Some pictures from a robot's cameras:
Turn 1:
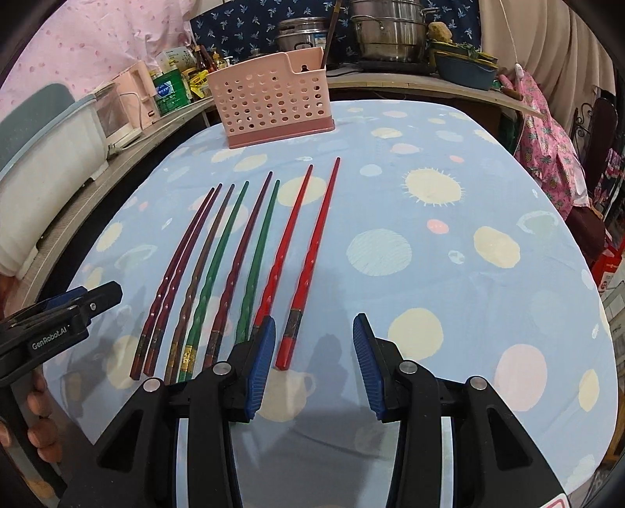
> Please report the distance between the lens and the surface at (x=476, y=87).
496 millimeters.
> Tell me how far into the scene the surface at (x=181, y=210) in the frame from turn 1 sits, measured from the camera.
271 millimeters.
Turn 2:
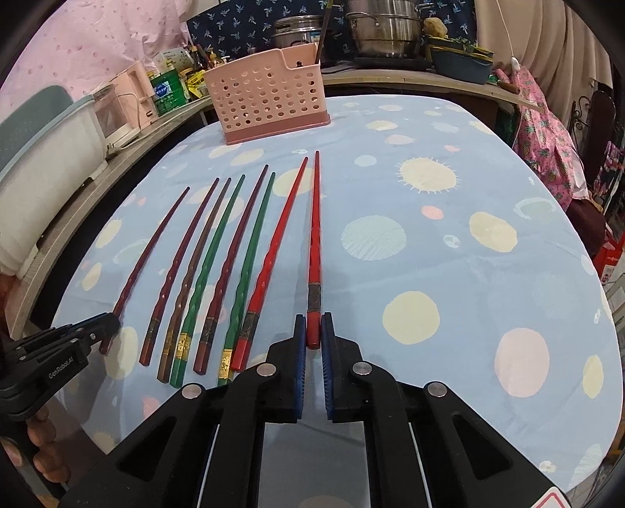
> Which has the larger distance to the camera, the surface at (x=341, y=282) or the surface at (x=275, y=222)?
The surface at (x=275, y=222).
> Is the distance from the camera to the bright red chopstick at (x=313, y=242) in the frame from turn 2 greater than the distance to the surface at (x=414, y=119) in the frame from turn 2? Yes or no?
No.
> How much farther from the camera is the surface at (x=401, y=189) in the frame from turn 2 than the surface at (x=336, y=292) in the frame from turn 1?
44 millimeters.
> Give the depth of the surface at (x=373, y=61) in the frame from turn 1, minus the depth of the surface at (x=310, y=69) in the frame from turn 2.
326 millimeters.
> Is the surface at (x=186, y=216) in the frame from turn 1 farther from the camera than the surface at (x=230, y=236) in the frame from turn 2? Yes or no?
Yes.
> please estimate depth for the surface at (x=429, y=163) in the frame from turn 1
247 millimeters.
